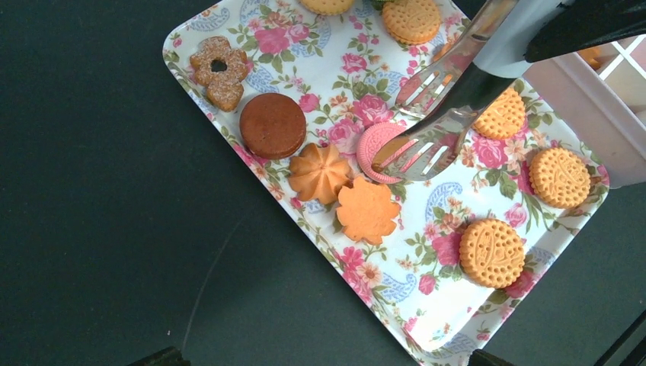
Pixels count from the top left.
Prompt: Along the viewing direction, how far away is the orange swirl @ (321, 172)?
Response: 22.0cm

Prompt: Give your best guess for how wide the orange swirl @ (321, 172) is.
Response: 4.0cm

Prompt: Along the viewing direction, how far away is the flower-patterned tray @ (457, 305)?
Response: 23.0cm

